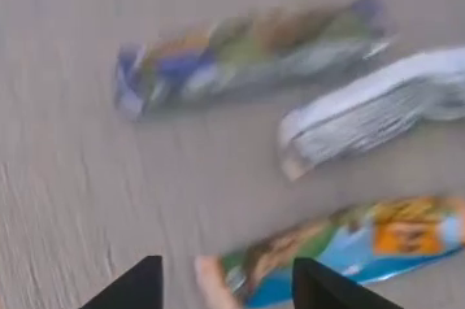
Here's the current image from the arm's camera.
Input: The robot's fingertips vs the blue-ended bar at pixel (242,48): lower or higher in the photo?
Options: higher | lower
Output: lower
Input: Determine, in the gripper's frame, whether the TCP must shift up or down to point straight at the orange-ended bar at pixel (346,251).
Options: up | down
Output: down
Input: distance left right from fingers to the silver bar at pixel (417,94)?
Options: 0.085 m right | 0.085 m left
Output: 0.085 m right
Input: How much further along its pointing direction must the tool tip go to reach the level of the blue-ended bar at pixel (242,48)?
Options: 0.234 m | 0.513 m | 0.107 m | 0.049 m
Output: 0.107 m
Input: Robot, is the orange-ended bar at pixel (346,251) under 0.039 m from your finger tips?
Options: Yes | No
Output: No
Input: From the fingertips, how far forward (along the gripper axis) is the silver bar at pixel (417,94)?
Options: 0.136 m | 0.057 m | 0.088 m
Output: 0.088 m
